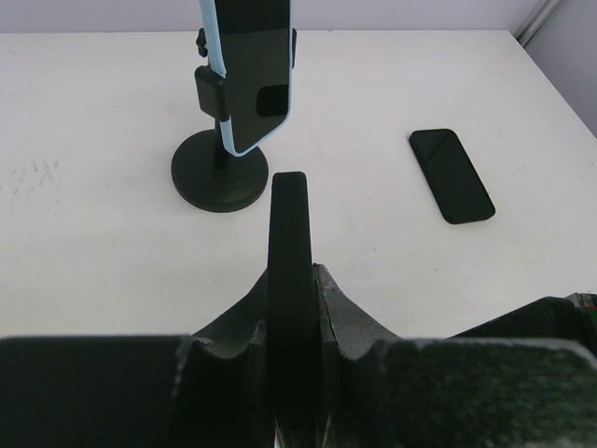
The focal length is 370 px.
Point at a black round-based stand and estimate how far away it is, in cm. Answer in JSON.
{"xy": [220, 182], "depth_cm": 41.2}
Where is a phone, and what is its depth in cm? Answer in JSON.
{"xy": [463, 200], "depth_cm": 48.4}
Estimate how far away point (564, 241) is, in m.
0.495
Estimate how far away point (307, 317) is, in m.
0.095
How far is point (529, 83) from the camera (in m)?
0.659
